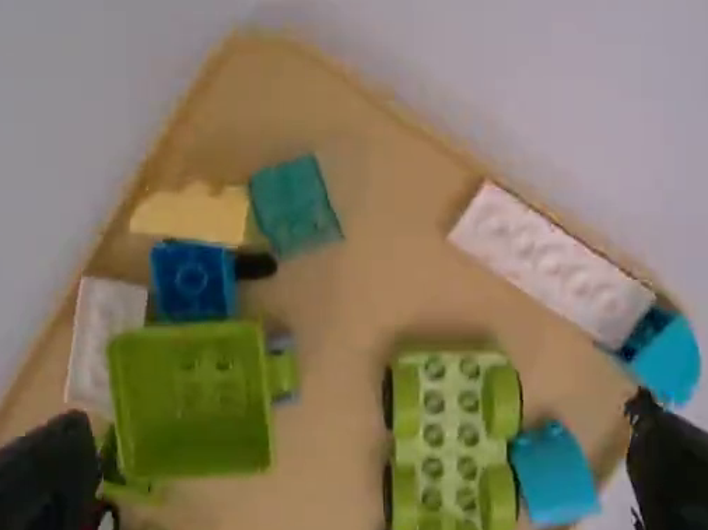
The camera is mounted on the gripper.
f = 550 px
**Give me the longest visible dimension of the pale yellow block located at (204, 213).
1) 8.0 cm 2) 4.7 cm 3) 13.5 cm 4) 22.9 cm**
2) 4.7 cm

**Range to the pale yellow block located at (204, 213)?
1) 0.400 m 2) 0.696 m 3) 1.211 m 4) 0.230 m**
4) 0.230 m

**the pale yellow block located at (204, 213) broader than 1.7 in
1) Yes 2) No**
2) No

